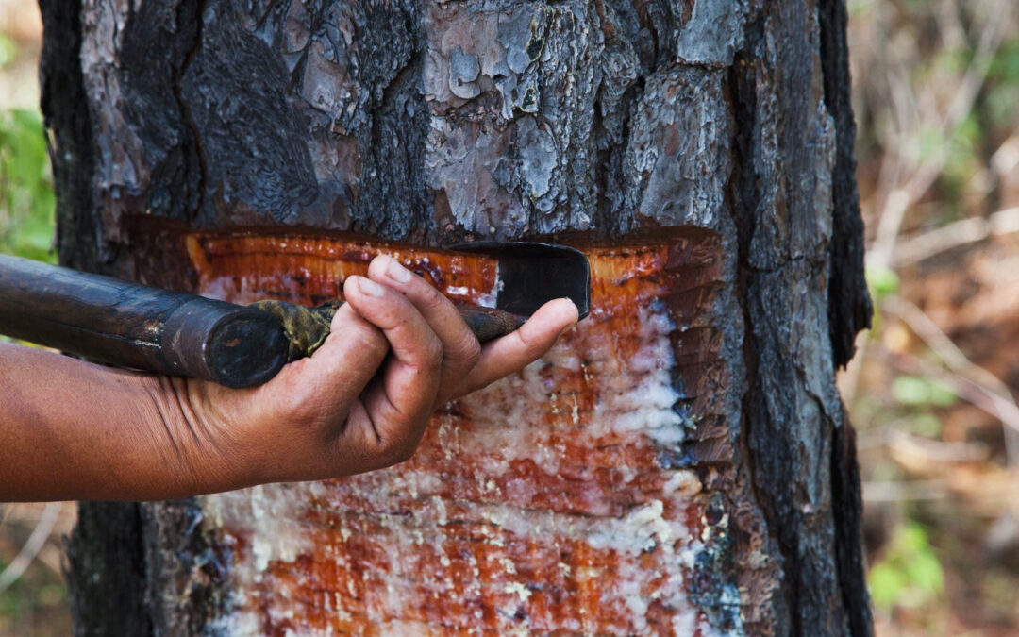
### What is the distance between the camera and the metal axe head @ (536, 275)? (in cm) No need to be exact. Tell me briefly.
The distance from the camera to the metal axe head @ (536, 275) is 54 cm.

